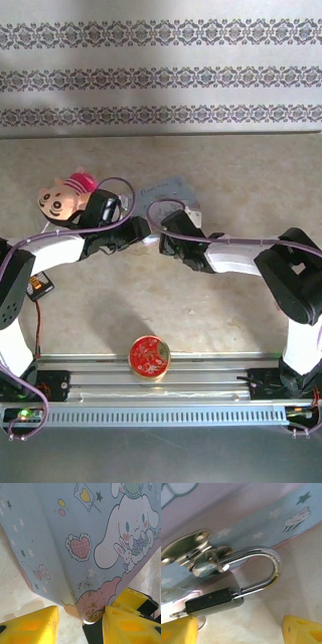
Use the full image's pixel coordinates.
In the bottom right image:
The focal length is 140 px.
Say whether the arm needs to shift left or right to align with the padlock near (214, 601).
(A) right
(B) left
(B)
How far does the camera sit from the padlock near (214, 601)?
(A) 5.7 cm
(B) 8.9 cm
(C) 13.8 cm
(B)
